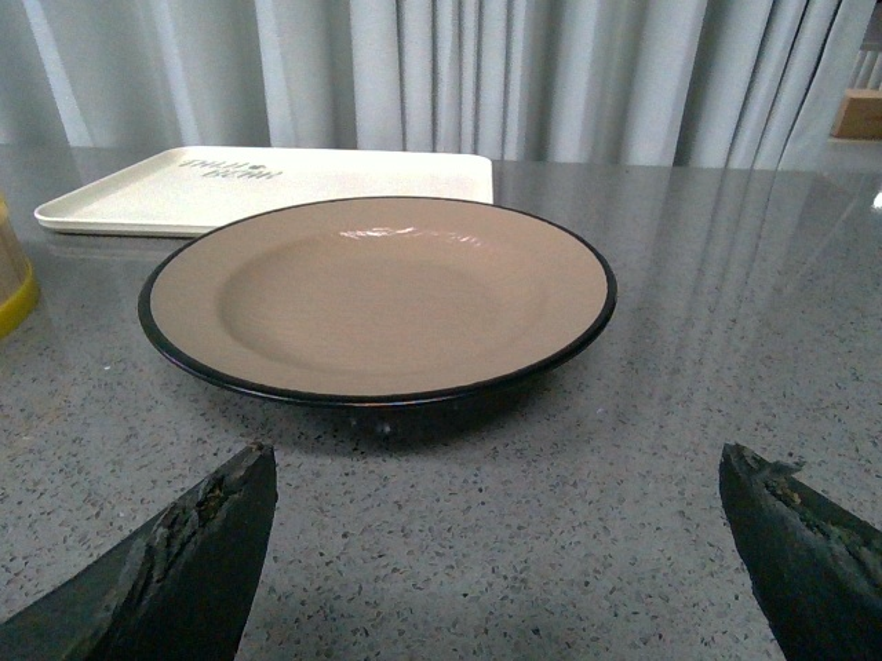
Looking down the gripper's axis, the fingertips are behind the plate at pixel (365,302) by 0.20 m.
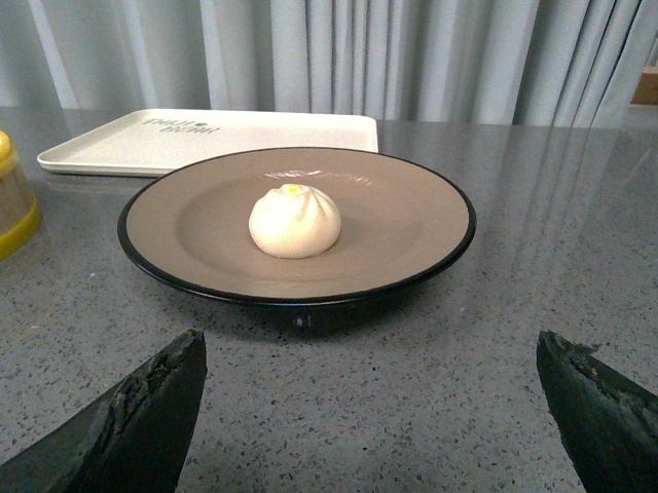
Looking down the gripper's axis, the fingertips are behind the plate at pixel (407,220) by 0.18 m.
